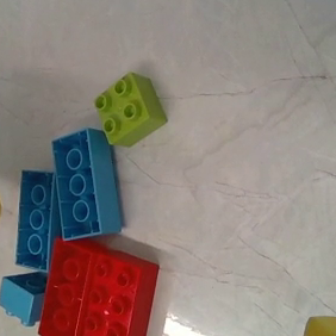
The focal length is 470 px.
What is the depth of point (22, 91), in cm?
35.3
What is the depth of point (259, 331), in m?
0.232
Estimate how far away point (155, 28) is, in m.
0.283
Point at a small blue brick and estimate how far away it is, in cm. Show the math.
Position in the image: (24, 296)
Opposite edges: (17, 318), (25, 273)
Apparent span = sqrt((25 - 17)^2 + (318 - 273)^2) = 46 px
True span ≈ 3.0 cm
Depth = focal length * true span / apparent span = 470 * 3.0 / 46 = 30.7 cm
